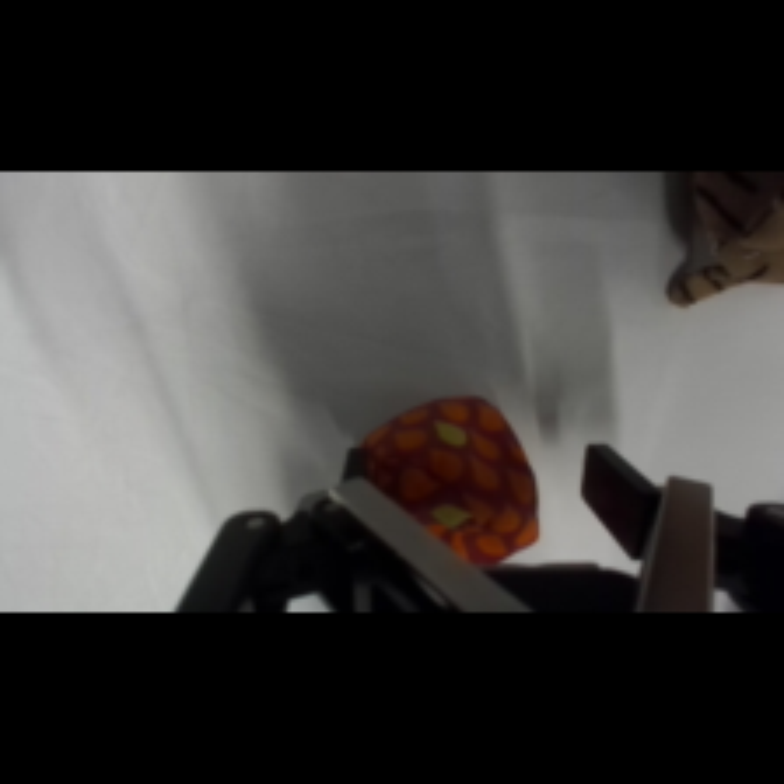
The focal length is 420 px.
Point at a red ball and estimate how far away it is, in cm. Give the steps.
Position in the image: (453, 477)
Opposite edges: (404, 415), (530, 541)
Size in the image = √((530 − 404)² + (541 − 415)²) = 178 px
Actual size ≈ 5.9 cm
Distance = focal length × actual size ÷ size in the image = 420 × 5.9 ÷ 178 = 13.9 cm
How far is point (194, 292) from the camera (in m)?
0.164
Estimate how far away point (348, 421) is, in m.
0.178
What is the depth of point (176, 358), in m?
0.170
